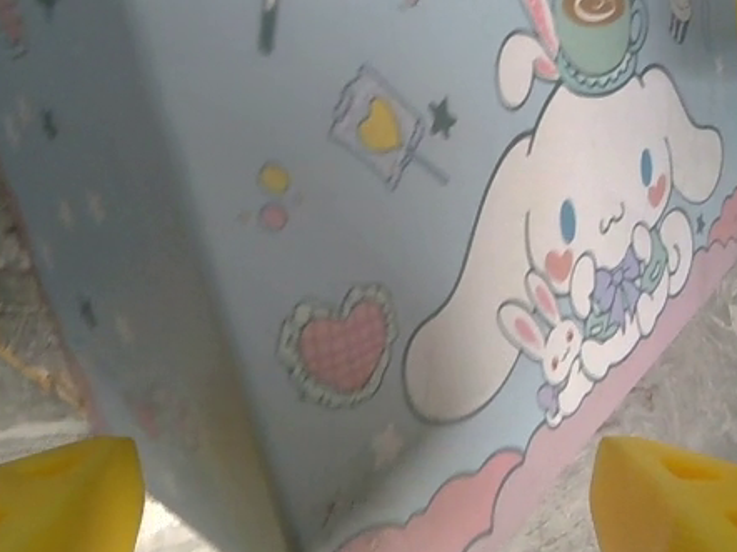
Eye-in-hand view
**Hey, is the tin at (315, 160) within 3 centimeters of your fingertips right now? Yes or no?**
no

